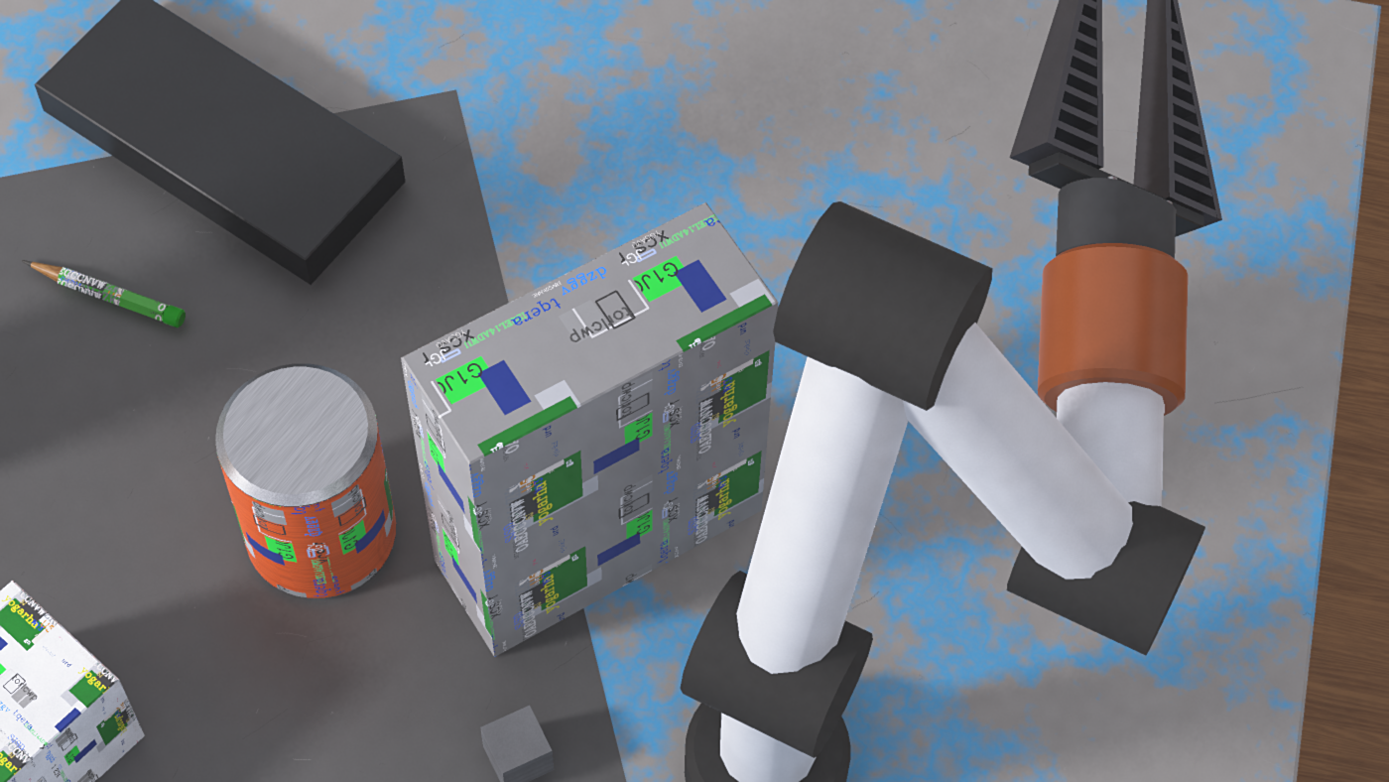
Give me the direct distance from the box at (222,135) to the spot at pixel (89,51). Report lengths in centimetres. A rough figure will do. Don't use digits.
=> nine centimetres
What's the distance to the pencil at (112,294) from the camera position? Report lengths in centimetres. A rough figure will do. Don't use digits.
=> one hundred thirty-seven centimetres
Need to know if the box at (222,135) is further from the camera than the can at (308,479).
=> yes
